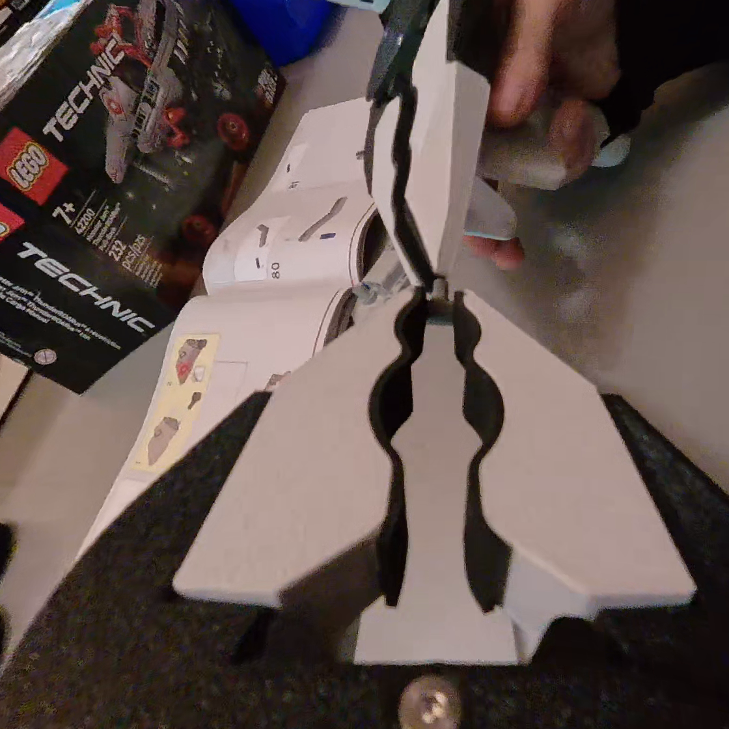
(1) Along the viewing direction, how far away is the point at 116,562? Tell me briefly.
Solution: Looks like 73 mm.
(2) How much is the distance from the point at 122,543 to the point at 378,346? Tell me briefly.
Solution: About 56 mm apart.
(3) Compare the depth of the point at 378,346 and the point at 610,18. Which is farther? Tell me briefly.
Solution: The farther one is the point at 610,18.
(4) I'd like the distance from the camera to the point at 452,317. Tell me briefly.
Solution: Around 146 mm.
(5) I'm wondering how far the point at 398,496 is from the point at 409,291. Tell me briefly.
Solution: They're about 66 mm apart.
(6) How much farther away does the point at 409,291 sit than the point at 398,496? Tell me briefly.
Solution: It's 54 mm deeper.
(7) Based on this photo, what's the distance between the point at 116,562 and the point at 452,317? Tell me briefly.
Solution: About 100 mm.
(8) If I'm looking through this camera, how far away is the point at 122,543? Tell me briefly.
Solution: Depth: 76 mm.
